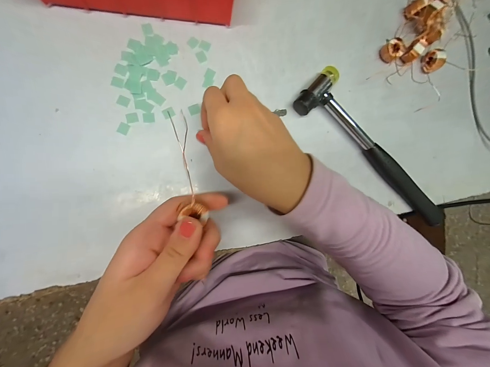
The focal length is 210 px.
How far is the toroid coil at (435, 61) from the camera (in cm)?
27.3
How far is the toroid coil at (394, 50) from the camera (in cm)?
26.6
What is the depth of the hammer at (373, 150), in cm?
25.7
